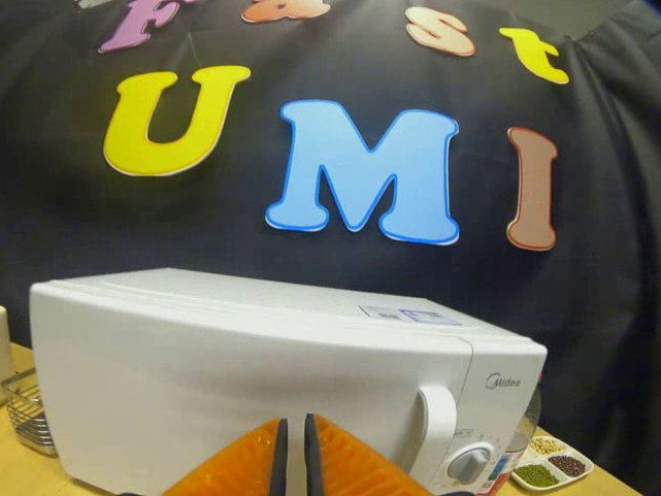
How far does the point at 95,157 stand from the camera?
1.810 ft

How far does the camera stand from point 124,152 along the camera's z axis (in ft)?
1.834

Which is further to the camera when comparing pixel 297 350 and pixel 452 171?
pixel 452 171

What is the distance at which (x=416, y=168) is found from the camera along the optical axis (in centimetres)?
58.9

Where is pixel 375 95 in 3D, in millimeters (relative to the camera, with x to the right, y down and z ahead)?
(96, -351, 610)

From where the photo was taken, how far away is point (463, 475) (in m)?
0.188

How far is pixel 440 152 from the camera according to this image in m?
0.595

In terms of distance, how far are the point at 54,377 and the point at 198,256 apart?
39.9 centimetres

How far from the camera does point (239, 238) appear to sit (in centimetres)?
56.3

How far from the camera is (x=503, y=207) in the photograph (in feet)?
1.961

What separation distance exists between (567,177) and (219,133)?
2.455 ft

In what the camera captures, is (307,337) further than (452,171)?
No

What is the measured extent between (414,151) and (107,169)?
1.938 feet

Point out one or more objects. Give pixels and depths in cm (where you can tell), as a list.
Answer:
- round knob [470, 463]: 18.7 cm
- microwave [266, 381]: 17.9 cm
- small wire basket [29, 411]
- divided dish [552, 464]

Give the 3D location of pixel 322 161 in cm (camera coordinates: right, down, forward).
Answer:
(-1.2, -17.6, 58.2)

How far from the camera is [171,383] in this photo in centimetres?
17.4
